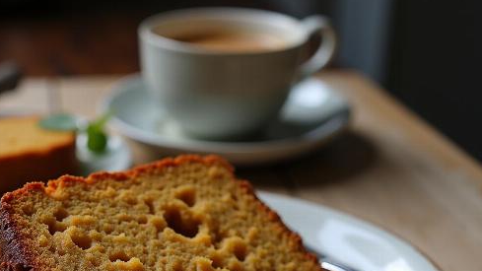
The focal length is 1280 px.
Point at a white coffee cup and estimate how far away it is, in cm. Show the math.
Position in the image: (228, 73)
Opposite edges: (145, 77), (332, 53)
Apparent size = sqrt((332 - 145)^2 + (77 - 53)^2) = 189 px
True size: about 10.3 cm
Distance = focal length * true size / apparent size = 1280 * 10.3 / 189 = 69.8 cm
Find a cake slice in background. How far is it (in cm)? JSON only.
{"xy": [7, 154], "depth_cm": 63.6}
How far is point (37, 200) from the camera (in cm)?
49.1
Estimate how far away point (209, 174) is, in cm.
53.8
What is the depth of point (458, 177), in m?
0.69
